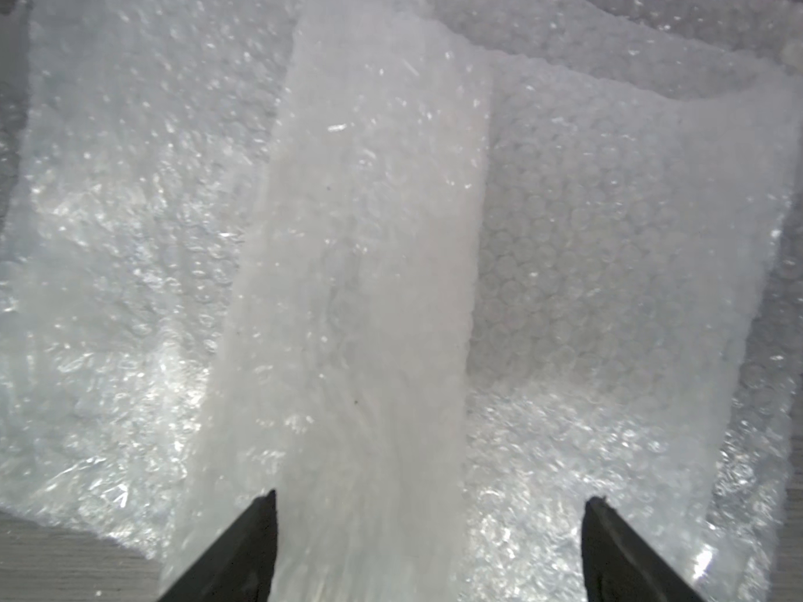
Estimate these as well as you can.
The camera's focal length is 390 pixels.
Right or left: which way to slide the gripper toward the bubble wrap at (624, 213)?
right
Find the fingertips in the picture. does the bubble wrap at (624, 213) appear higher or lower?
higher
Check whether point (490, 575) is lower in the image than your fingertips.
yes
